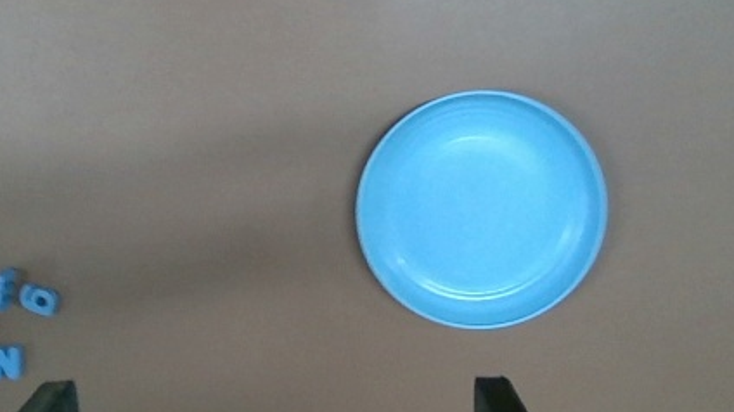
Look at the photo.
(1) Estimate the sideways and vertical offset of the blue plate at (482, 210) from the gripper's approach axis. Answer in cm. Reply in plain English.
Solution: To line the gripper up with the blue plate at (482, 210) in its own frame, it should move 14.8 centimeters right and 4.1 centimeters down.
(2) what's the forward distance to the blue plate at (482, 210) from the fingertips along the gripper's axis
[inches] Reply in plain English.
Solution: The axial distance from the jaws to the blue plate at (482, 210) is 15.5 inches.
